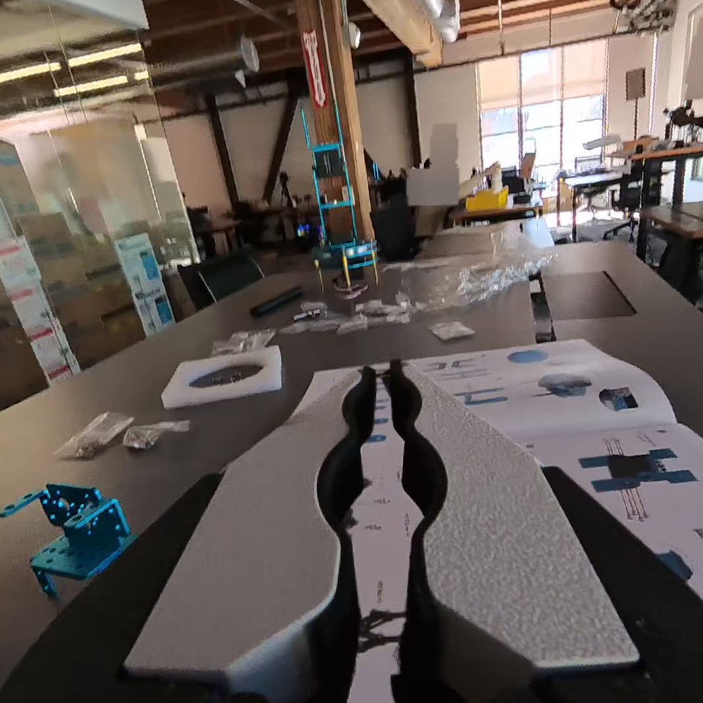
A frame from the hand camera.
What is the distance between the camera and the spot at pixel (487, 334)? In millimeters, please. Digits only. 613
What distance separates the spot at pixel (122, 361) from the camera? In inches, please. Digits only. 28.9
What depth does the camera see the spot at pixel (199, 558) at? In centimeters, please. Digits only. 7.7
